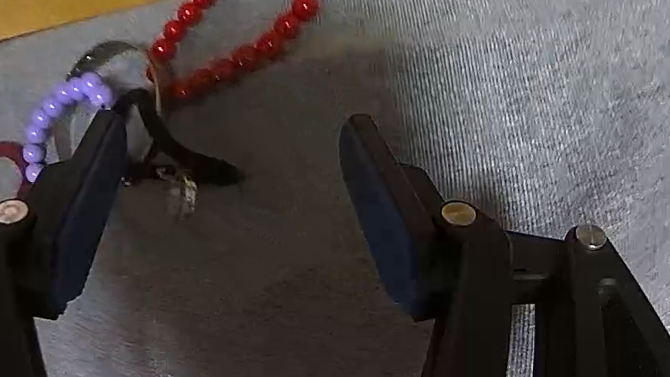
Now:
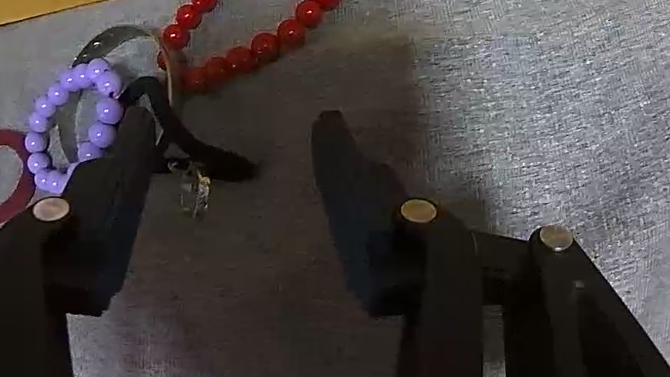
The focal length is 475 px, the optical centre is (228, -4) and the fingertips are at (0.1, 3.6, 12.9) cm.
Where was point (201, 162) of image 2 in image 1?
[188, 168]
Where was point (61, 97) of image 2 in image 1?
[56, 110]
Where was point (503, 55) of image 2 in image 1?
[472, 61]
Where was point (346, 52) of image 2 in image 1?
[324, 61]
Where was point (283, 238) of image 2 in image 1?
[275, 240]
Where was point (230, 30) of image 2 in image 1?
[214, 43]
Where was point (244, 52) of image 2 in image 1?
[227, 63]
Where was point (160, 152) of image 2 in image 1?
[149, 159]
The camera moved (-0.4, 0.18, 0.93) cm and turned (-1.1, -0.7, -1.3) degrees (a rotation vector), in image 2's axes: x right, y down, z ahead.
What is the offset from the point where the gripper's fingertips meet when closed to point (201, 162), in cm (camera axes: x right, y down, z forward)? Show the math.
Same point in image 1: (188, 168)
Lens distortion: small
With the camera's turn undone = (188, 168) rotated by (1.1, 0.7, 1.3) degrees = (190, 157)
Parallax in x = 190 - 201 = -11 px
Pixels from centre = 190 - 228 = -38 px
Depth = (focal length * move right - pixels from centre * move ahead) / parallax = (475 * (-0.4) - (-38) * 0.93) / (-11) = (-190 - (-35.34)) / (-11) = -154.66 / (-11) = 14.1 cm
Right of the camera ~ -0.8 cm
Down from the camera ~ 5.1 cm
From the fingertips = (right, down, depth) - fingertips = (-0.8, 5.1, 14.1) - (0.1, 3.6, 12.9) = (-0.9, 1.5, 1.2) cm
Between the fingers? maybe
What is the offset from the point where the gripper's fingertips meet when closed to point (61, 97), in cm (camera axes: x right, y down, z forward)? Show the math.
Same point in image 1: (56, 110)
Lens distortion: too large to triangulate
Depth by eye ~ 17.4 cm
Right of the camera ~ -6.5 cm
Down from the camera ~ 3.9 cm
From the fingertips = (right, down, depth) - fingertips = (-6.5, 3.9, 17.4) - (0.1, 3.6, 12.9) = (-6.6, 0.3, 4.5) cm
Between the fingers? no
